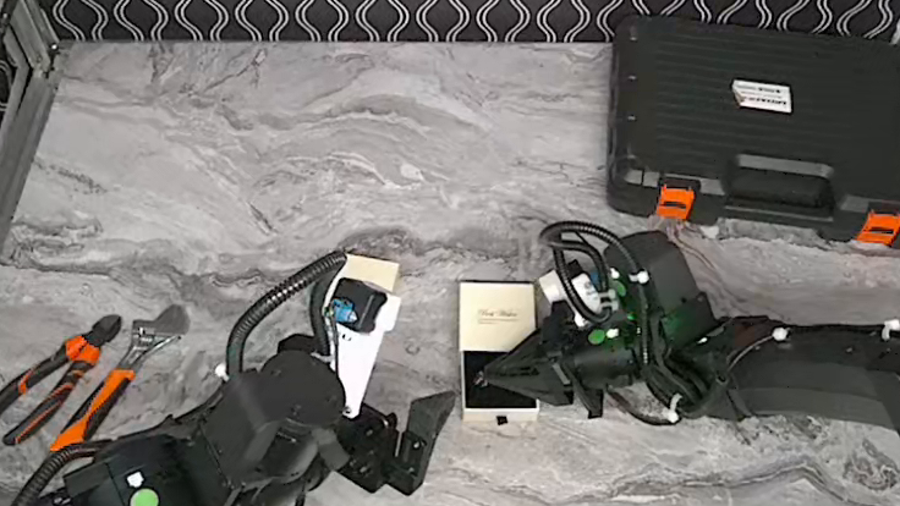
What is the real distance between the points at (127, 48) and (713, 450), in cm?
88.7
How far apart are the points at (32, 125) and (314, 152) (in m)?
0.369
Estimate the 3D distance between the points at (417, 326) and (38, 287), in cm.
42.0
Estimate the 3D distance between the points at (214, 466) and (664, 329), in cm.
38.1
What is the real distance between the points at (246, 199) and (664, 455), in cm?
54.1
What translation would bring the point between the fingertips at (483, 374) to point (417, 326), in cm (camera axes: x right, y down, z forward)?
-6.5, -2.7, 9.4
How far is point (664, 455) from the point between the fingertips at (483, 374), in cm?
19.4
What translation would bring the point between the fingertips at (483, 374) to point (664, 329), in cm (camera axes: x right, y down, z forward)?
14.1, -7.0, -13.2
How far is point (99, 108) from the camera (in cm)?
117.2
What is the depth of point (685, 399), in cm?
71.6
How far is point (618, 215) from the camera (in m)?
1.062
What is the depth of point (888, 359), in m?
0.520
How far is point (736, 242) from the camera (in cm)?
104.4
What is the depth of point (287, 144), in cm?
112.5
